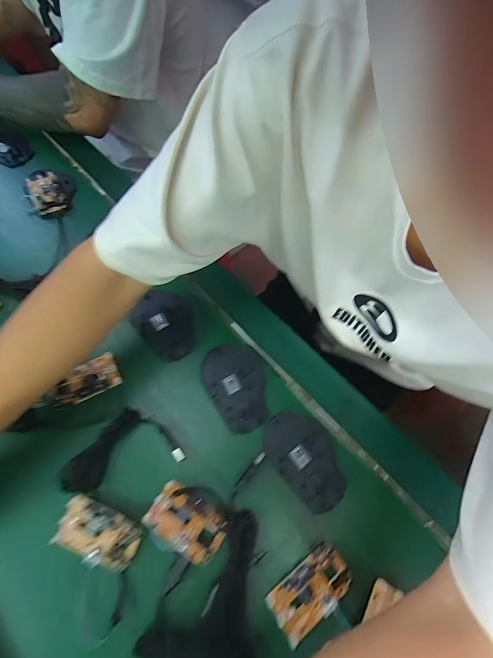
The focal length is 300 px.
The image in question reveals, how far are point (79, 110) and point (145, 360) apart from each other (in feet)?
1.500

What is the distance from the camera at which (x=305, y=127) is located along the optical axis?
0.664 ft

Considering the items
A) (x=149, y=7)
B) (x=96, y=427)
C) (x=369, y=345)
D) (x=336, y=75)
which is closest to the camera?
(x=336, y=75)

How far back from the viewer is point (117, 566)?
0.299m

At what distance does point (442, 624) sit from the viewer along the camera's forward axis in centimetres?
20.7

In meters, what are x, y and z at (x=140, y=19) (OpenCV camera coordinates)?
(-0.162, -0.472, 0.457)

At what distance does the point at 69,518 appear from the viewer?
0.996ft

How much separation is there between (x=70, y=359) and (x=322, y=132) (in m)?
0.289

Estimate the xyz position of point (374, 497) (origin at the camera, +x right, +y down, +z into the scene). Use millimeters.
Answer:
(146, 192, 344)

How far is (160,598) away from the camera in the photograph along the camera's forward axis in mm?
293

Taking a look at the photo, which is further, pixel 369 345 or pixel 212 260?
pixel 369 345

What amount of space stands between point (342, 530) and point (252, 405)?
162mm

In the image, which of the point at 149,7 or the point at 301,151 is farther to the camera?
the point at 149,7

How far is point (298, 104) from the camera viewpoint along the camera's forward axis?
195 mm

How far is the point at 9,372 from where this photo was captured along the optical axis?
0.871 ft

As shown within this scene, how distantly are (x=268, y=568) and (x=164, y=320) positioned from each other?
1.004 feet

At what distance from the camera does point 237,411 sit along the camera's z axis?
0.372 meters

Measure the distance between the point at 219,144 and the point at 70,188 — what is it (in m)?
0.412

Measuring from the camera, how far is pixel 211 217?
10.01 inches

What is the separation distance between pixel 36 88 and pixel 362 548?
82.3 cm

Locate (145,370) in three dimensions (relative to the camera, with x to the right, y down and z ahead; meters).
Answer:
(-0.132, 0.053, 0.393)

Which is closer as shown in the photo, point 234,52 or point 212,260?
point 234,52

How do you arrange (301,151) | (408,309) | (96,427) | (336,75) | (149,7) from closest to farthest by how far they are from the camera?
(336,75) < (301,151) < (408,309) < (96,427) < (149,7)
